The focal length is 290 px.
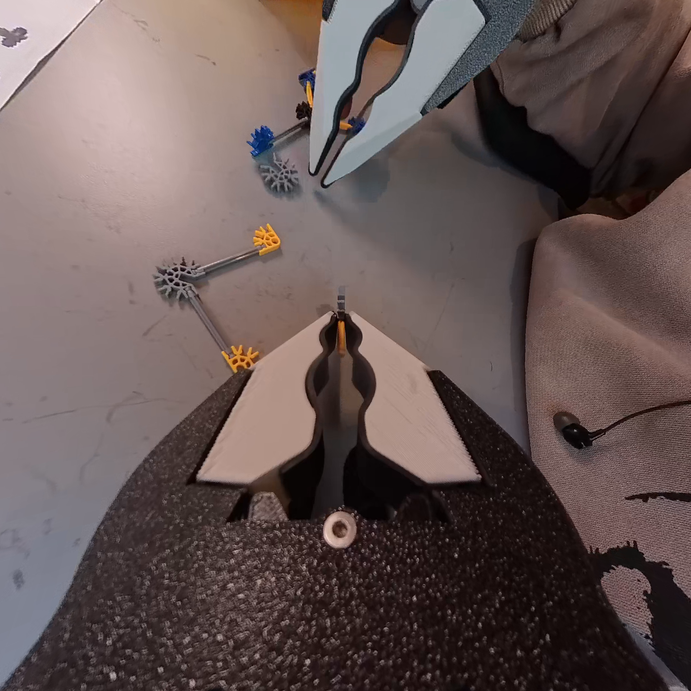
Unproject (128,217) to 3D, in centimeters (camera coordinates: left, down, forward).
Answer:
(10.7, -6.3, 14.3)

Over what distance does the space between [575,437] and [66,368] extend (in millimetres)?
245

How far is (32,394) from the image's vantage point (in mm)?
112

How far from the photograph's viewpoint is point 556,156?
275mm

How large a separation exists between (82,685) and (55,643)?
0.035 ft

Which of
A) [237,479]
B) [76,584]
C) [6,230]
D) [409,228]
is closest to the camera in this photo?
[237,479]

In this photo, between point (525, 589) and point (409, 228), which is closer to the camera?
point (525, 589)

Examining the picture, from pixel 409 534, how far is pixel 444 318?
165 mm

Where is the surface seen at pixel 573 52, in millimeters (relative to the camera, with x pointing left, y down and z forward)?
(-173, -222, 220)

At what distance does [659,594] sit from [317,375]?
179 millimetres

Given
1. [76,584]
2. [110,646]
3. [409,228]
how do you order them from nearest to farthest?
[110,646] → [76,584] → [409,228]

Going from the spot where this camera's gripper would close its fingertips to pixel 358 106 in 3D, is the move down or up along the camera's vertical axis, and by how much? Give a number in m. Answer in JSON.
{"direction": "up", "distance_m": 0.172}

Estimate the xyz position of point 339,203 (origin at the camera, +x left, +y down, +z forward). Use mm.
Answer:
(4, -95, 193)

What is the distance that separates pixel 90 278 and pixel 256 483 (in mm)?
130

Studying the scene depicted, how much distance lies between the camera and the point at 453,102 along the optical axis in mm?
277

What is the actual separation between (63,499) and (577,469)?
0.238 m

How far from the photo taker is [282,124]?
19.5 centimetres

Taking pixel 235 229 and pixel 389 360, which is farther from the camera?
pixel 235 229

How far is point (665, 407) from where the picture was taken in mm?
138

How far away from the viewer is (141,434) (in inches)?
4.75

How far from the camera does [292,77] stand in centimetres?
21.0

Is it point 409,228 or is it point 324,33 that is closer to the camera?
point 324,33

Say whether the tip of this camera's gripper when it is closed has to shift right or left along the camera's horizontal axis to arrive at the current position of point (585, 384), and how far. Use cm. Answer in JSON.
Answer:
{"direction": "right", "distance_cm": 13.9}

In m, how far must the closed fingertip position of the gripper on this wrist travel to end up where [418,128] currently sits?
0.203

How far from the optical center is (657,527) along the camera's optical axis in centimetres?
13.4

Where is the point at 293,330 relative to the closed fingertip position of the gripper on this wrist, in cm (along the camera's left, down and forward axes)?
(2.8, 0.7, 0.4)

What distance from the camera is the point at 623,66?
0.218m
